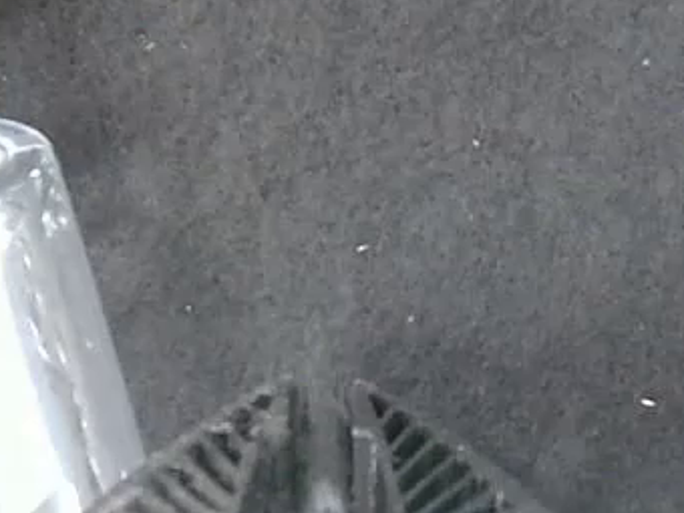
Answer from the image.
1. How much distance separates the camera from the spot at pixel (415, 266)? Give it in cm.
Around 15.7 centimetres.
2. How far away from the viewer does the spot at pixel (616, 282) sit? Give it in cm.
15.3 centimetres.
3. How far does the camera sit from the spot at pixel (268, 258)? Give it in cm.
It's about 16.0 centimetres away.
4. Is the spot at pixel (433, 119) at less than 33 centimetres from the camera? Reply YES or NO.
YES.
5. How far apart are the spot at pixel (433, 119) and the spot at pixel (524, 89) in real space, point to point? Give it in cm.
Close to 1.6 centimetres.
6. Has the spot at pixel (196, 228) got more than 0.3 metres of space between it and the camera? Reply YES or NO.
NO.
